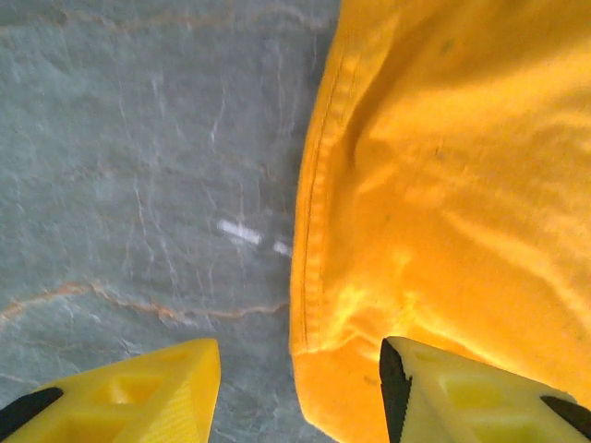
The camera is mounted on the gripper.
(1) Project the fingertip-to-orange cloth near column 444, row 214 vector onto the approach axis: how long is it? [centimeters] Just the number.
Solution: 5.7
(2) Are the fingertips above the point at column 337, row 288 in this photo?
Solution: no
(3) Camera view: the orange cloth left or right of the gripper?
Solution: right
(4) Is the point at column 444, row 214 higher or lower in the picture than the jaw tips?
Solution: higher
